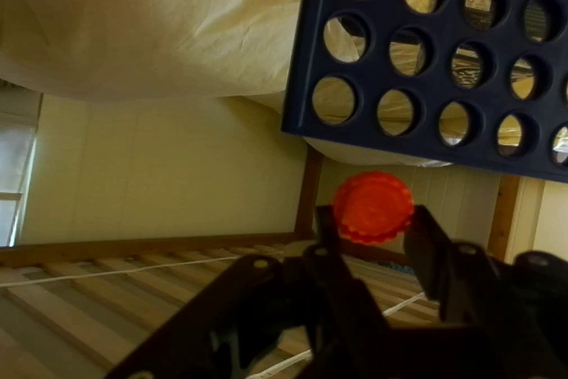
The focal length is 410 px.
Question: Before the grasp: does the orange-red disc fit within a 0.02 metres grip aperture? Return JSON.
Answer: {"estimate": false}

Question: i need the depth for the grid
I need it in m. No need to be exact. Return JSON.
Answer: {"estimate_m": 0.22}

